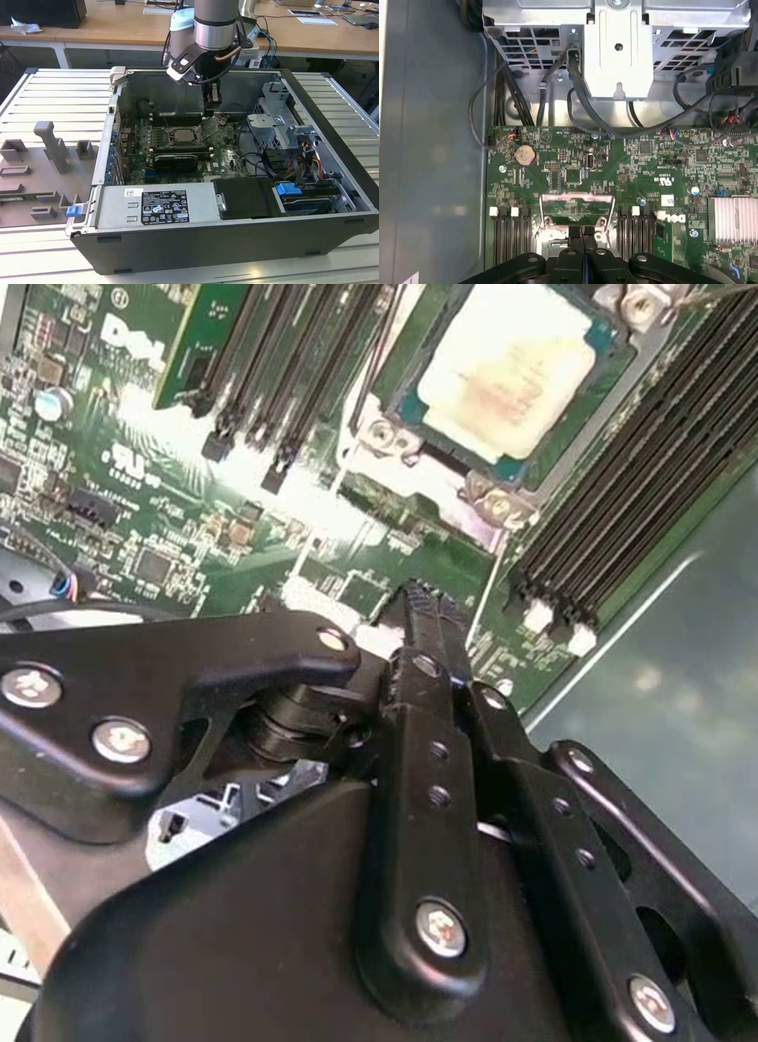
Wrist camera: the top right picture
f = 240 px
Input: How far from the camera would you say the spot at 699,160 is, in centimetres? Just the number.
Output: 24.0
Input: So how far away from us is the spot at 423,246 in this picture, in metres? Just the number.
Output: 0.140
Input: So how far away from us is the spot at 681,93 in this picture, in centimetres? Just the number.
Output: 25.9
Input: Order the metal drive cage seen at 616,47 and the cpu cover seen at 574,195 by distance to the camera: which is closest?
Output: metal drive cage
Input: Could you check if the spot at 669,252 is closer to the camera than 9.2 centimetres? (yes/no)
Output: no
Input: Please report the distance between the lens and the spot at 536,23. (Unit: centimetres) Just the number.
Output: 16.8
